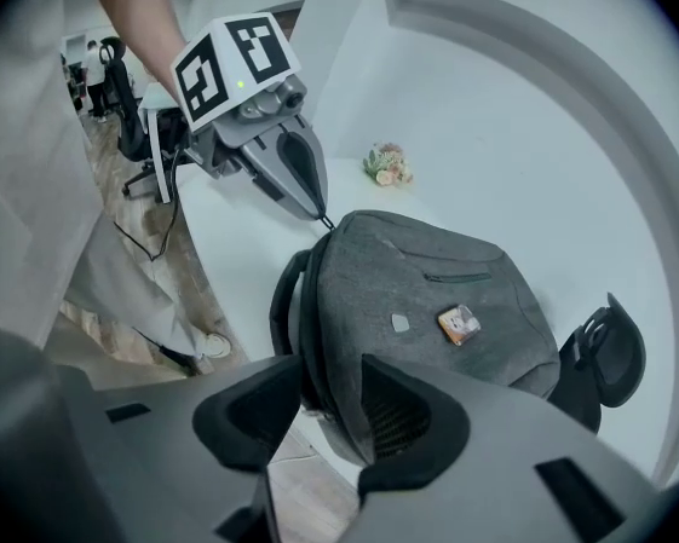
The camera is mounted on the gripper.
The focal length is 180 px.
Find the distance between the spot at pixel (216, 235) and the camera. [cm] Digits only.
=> 19.7
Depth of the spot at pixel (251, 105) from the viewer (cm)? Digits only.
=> 10.1
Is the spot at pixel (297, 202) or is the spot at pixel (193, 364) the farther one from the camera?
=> spot at pixel (193, 364)
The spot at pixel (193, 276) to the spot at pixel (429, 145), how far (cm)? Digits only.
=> 125.8
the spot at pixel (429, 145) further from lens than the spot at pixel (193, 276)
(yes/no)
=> No.
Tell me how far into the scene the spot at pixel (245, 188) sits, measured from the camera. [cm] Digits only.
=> 26.6
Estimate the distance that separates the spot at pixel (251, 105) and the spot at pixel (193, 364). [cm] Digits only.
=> 91.5
